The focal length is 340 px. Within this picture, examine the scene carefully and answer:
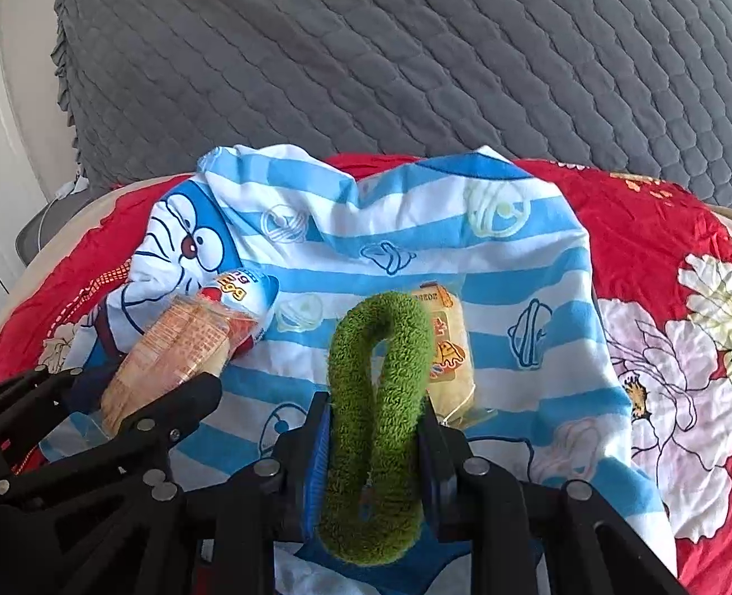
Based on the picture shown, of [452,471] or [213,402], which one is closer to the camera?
[452,471]

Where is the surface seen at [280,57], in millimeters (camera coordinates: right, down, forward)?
(-119, -333, 380)

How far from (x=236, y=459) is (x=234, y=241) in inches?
6.37

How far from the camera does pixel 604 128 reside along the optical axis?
0.342m

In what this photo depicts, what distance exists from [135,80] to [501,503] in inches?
27.36

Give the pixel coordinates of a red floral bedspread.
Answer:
(712, 314)

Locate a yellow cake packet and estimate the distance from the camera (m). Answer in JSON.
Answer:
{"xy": [449, 359], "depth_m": 0.149}

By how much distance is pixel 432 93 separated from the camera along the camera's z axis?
37.9 cm

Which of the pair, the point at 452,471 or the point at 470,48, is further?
the point at 470,48

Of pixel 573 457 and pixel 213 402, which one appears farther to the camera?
pixel 213 402

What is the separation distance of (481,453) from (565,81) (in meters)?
0.451

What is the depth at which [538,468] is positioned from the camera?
109 mm

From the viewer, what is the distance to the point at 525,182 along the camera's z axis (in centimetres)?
16.9

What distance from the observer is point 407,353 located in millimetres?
106

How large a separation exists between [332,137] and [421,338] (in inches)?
16.35

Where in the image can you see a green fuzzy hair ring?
(379,415)

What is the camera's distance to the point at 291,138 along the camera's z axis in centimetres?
45.4

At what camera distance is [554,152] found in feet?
1.260

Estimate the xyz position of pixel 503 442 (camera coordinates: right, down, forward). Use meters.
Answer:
(0.064, 0.066, 0.140)

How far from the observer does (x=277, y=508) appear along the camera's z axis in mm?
67
